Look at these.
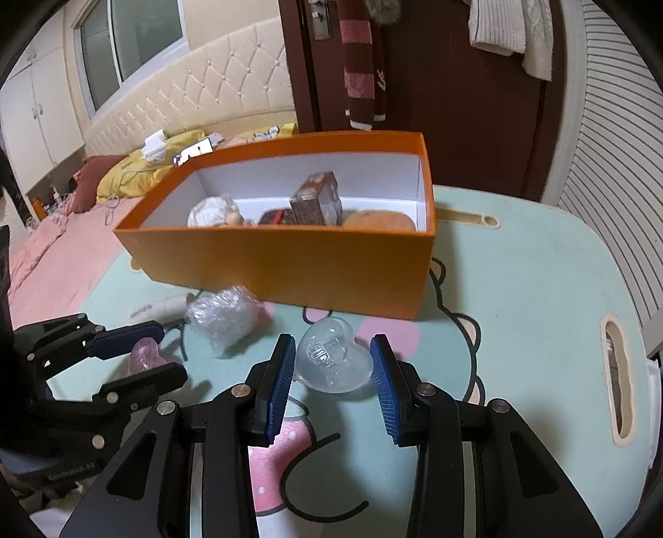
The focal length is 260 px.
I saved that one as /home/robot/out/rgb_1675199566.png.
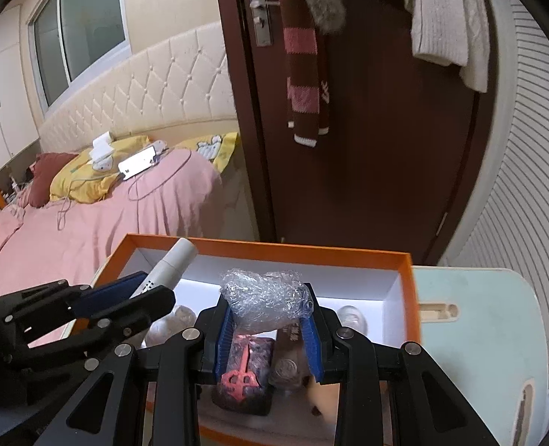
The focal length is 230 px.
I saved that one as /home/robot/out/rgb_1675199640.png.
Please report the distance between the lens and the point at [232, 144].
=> 0.708 m.
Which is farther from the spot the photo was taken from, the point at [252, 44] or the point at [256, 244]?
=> The point at [252, 44].
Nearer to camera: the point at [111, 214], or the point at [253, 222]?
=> The point at [111, 214].
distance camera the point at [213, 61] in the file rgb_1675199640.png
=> 0.561 m.
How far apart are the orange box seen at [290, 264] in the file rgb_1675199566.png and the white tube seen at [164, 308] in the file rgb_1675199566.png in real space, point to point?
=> 0.111 m.
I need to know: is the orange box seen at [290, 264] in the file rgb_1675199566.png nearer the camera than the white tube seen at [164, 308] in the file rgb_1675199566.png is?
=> Yep.
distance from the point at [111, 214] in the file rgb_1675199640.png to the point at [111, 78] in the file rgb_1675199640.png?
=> 0.645 m.
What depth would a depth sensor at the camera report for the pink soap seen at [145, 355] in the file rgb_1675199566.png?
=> 0.122 m.
